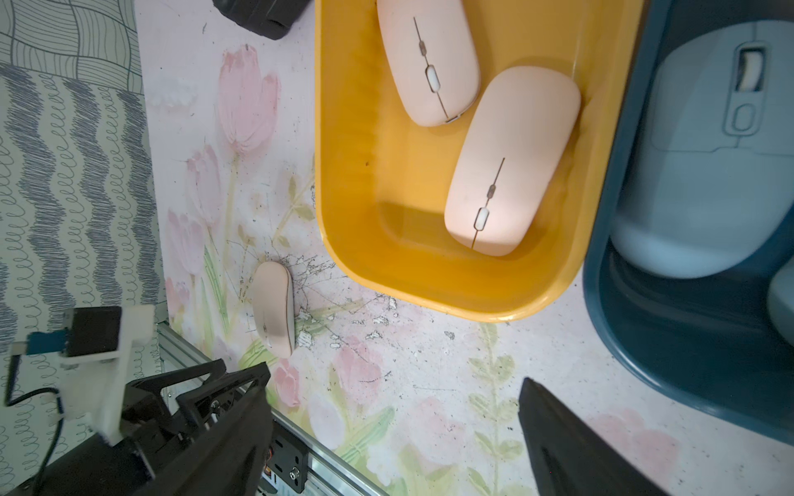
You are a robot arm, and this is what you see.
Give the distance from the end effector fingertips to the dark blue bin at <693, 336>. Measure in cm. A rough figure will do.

approx 17 centimeters

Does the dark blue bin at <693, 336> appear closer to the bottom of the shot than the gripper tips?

No.

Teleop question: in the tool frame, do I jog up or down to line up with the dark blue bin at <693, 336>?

Move the gripper down.

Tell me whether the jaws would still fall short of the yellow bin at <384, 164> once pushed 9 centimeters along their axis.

Yes

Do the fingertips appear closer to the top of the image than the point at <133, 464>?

Yes.

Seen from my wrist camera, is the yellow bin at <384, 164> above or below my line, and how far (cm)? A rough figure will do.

You need 4 centimeters up.

